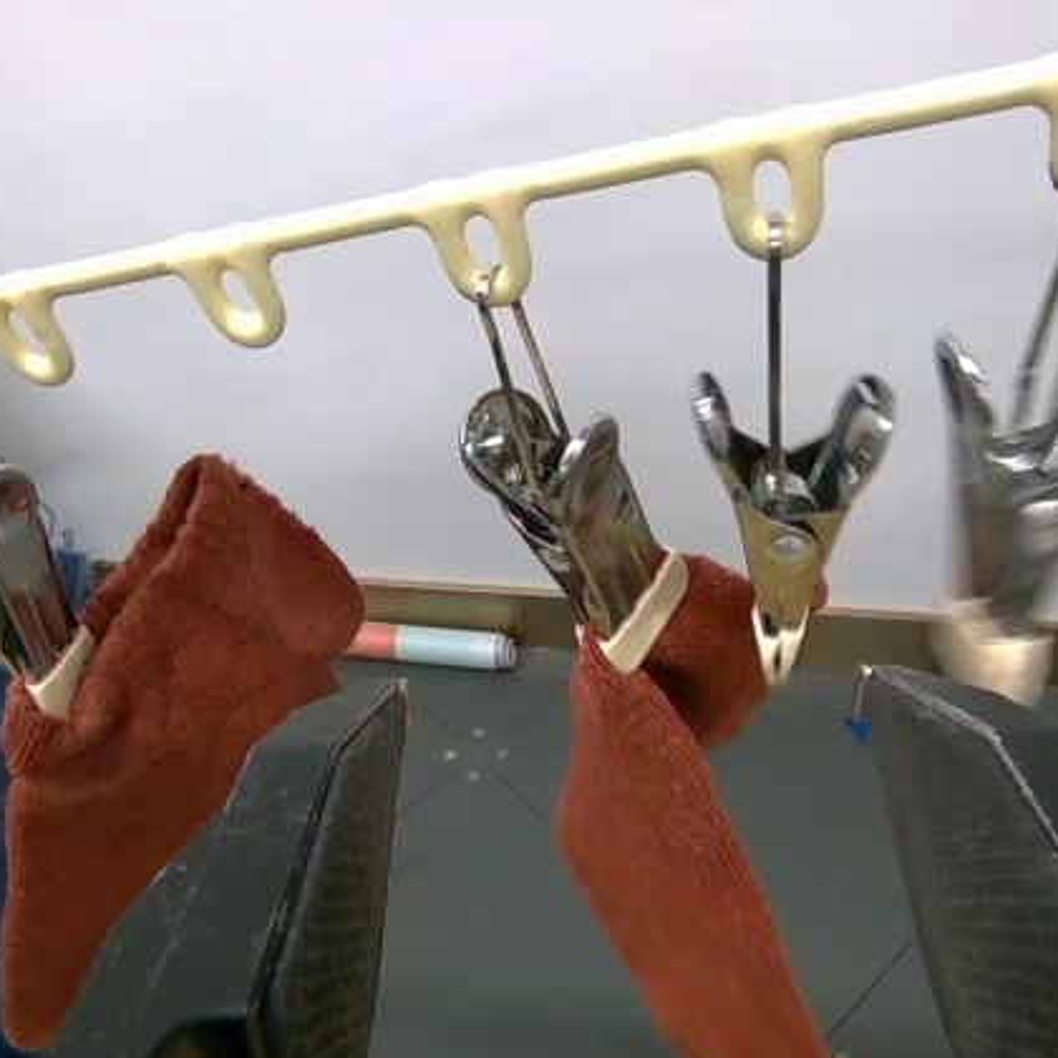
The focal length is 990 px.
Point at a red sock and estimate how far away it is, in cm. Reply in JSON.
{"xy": [227, 615], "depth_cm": 19.9}
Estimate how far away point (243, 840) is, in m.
0.07
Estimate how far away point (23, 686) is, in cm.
18.3
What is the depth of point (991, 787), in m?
0.07
